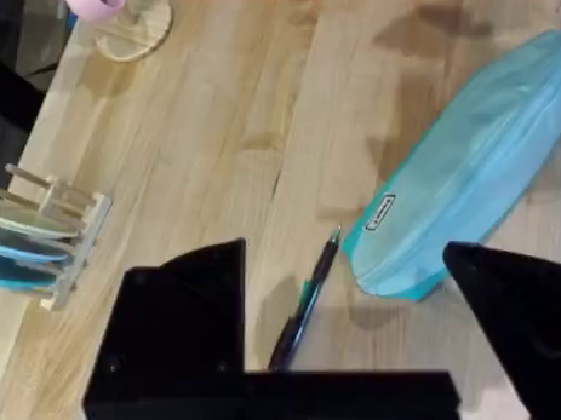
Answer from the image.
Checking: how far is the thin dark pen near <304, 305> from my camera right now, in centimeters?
around 38.0 cm
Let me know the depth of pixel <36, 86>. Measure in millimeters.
around 1620 mm
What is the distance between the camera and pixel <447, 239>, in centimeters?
around 32.9 cm
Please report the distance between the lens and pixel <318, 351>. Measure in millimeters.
around 369 mm
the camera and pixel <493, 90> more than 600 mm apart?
no
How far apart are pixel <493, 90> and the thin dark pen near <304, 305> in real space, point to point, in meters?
around 0.220 m
